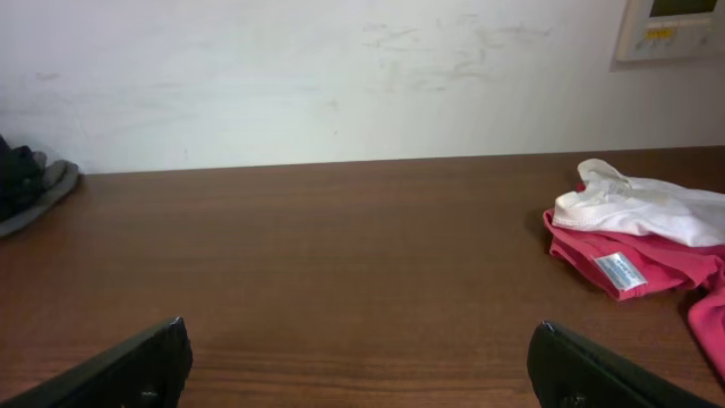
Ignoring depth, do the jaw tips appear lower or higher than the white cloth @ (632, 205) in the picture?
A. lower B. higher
A.

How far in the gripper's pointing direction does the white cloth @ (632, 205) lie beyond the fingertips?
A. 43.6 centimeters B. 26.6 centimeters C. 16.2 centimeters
B.

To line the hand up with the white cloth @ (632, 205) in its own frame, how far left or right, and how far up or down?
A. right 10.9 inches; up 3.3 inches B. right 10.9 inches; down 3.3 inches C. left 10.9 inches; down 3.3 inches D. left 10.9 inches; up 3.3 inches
B.

